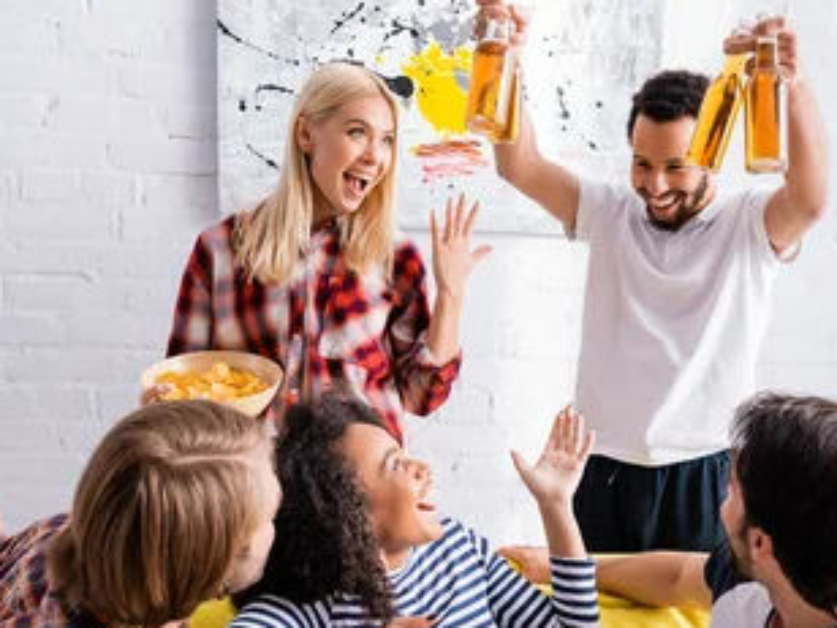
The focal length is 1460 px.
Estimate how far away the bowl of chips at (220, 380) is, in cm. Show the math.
Endpoints: (145, 371), (279, 389)
Real size ≈ 21.0 cm
Apparent size = √((279 − 145)² + (389 − 371)²) = 135 px
Distance from the camera = focal length × real size / apparent size = 1460 × 21.0 / 135 = 227.1 cm
